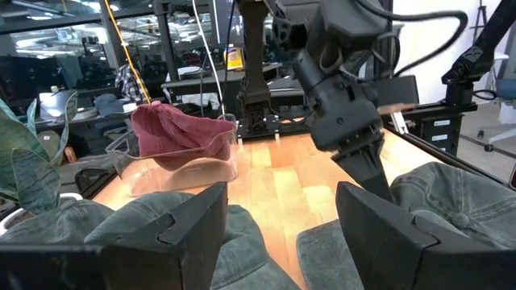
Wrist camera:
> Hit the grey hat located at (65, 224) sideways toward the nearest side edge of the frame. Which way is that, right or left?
left
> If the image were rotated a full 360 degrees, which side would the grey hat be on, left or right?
left
